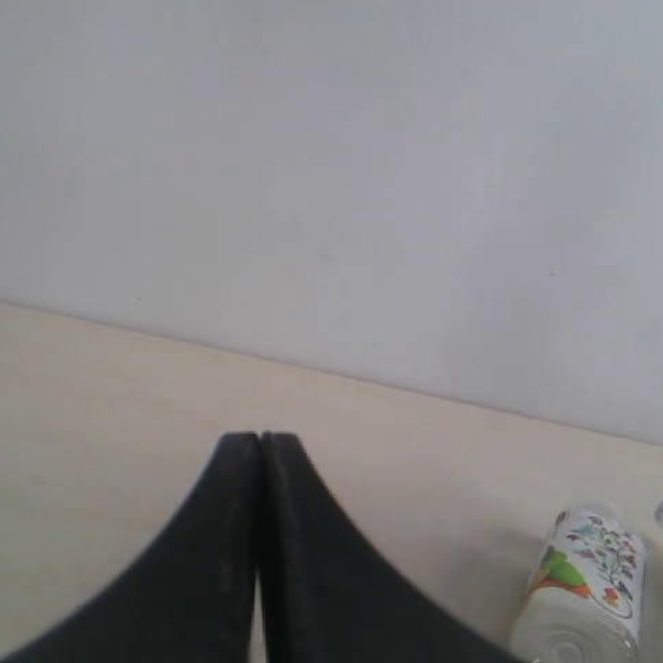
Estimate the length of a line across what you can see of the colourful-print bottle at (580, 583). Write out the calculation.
Physical size ≈ 6.7 cm
Edge pixels: (530, 579), (642, 588)
Apparent size = √((642 - 530)² + (588 - 579)²) = 112 px
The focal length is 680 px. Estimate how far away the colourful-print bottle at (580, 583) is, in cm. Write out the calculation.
Depth = focal length · physical size / apparent size = 680 · 6.7 / 112 = 40.7 cm
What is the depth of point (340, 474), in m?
0.547
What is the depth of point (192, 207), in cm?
63.4
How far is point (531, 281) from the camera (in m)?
0.679
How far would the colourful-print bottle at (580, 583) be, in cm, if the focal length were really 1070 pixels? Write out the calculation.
Depth = focal length · physical size / apparent size = 1070 · 6.7 / 112 = 64.0 cm
